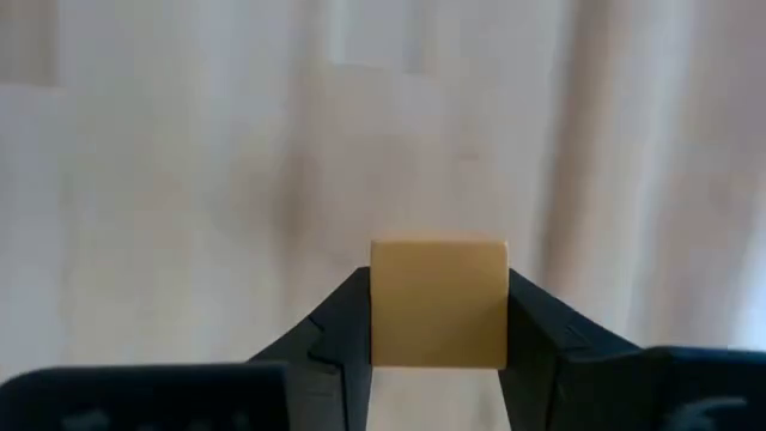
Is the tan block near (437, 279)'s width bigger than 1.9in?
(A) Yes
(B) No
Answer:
(B) No
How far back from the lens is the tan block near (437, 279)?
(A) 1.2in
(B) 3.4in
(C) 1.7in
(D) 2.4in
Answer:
(B) 3.4in
